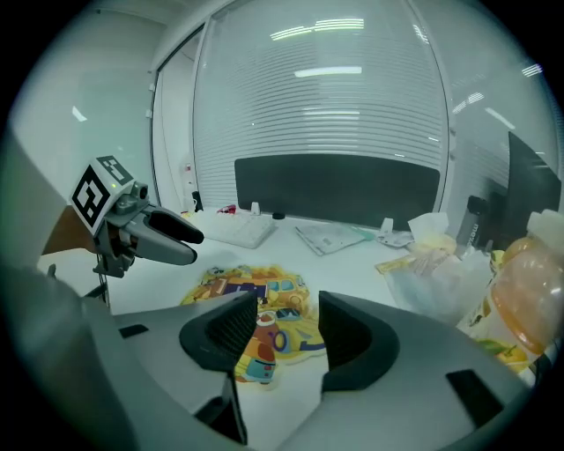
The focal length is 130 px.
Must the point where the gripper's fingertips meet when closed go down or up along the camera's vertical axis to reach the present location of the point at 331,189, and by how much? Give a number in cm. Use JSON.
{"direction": "up", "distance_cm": 18.2}

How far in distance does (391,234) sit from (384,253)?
0.104 m

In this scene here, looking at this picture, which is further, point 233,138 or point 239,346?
point 233,138

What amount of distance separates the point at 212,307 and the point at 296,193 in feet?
1.595

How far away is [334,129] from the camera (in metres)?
0.403

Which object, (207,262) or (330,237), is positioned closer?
(207,262)

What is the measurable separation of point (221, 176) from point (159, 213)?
57.2 cm

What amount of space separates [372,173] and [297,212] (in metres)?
0.311

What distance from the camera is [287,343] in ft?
0.438

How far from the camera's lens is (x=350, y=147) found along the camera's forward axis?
405 millimetres

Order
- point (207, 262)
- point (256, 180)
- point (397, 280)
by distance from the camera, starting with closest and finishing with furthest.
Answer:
point (397, 280)
point (207, 262)
point (256, 180)

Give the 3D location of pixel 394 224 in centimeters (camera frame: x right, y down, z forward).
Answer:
(39.8, -0.7, 39.7)

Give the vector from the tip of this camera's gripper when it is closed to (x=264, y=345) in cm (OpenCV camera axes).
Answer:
(-1.6, 9.5, 2.4)

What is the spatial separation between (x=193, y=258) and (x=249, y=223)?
271 millimetres

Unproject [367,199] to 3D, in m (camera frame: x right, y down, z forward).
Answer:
(0.291, -0.092, 0.410)

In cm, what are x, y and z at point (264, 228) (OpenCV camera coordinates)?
(-5.6, 0.8, 39.5)

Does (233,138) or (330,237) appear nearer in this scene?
(330,237)

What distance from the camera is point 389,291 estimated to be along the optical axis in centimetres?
19.6

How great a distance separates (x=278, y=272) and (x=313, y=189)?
0.337 metres

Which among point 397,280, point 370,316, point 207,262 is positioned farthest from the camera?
point 207,262

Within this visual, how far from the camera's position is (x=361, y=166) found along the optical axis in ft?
1.245

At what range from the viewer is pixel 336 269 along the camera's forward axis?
0.267 m

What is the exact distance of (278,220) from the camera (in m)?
0.541

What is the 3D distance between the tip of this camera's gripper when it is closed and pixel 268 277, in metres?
0.149

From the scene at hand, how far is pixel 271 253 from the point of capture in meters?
0.325

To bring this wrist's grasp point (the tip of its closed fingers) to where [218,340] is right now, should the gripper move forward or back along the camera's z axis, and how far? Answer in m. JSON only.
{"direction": "back", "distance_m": 0.054}

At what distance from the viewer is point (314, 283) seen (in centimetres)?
23.3
